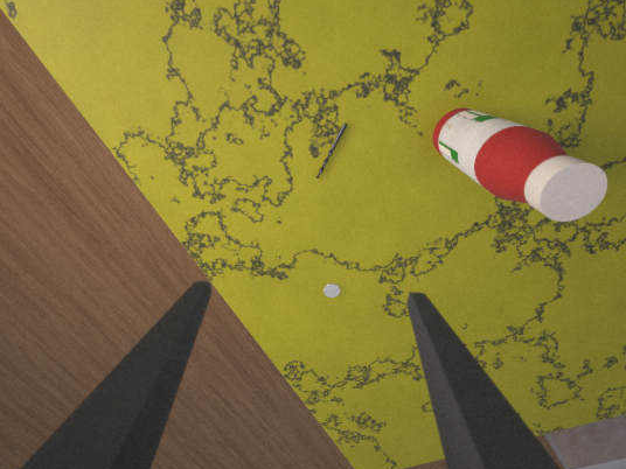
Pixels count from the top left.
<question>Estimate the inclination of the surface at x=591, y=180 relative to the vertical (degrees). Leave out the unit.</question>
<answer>90</answer>
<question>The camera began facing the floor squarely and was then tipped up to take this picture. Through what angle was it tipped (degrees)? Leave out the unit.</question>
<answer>29</answer>
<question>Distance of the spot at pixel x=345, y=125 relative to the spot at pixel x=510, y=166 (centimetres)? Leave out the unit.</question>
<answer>13.7</answer>
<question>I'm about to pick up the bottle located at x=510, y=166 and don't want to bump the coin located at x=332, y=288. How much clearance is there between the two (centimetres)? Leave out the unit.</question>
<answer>16.9</answer>
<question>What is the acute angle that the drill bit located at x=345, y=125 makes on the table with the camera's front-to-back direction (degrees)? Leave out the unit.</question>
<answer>25</answer>
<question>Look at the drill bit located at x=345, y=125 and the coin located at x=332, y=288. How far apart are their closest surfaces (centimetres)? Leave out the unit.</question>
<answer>12.1</answer>
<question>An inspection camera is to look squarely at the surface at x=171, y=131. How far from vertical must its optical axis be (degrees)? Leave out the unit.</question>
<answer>0</answer>
